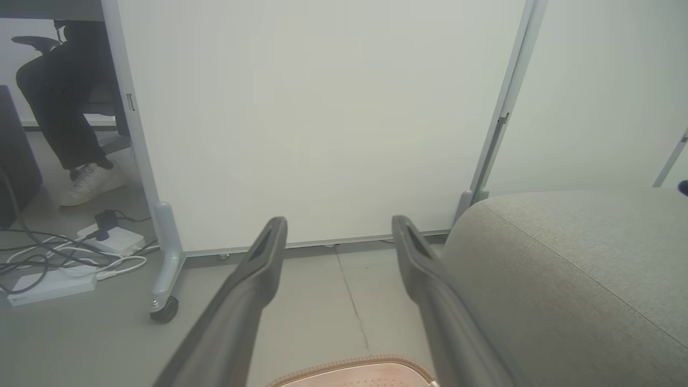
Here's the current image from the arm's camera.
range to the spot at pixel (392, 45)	628 millimetres
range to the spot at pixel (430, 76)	687 millimetres
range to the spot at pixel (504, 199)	584 millimetres
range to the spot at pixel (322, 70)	611 millimetres
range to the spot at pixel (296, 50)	578 millimetres
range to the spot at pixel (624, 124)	919 millimetres
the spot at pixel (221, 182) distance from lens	662 millimetres
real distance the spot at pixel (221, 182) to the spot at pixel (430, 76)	597 millimetres
